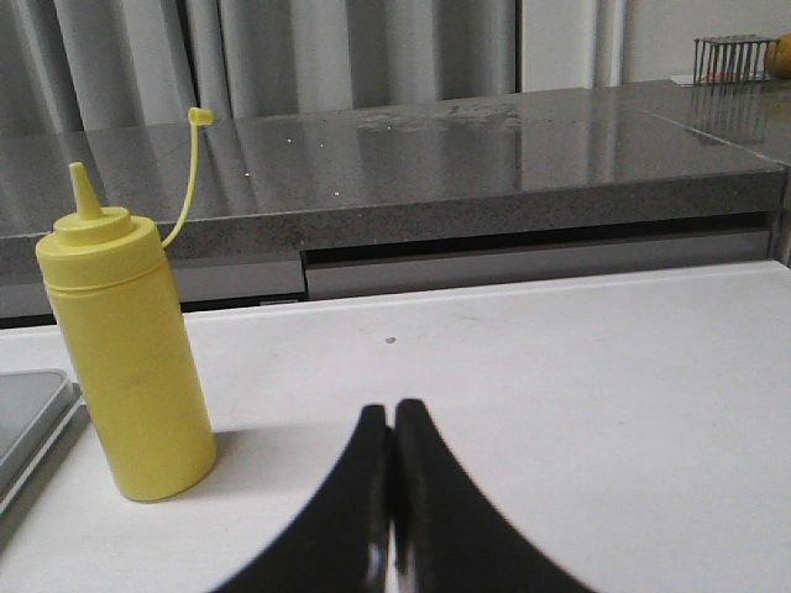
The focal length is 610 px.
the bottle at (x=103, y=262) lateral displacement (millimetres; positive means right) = -149
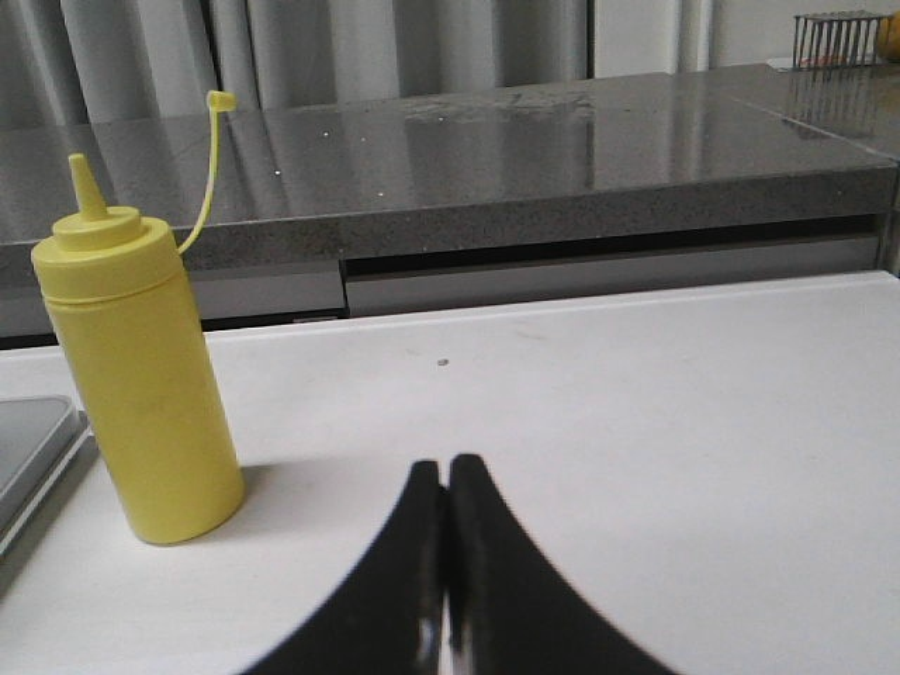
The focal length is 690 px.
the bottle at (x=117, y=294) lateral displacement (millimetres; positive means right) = -149
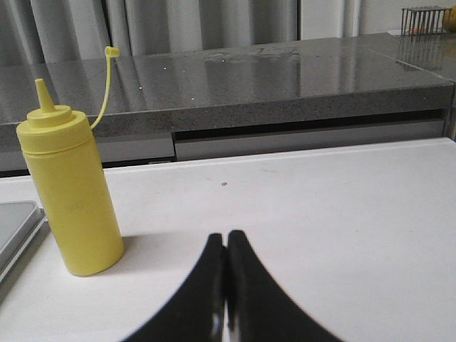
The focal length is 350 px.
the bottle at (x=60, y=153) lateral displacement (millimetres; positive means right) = -149
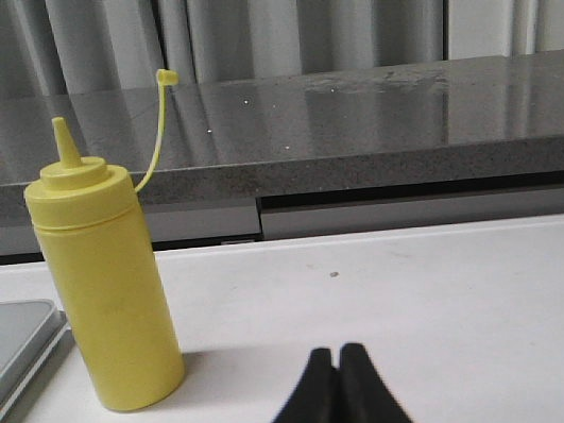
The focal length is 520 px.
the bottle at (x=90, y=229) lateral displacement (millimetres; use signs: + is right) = -149
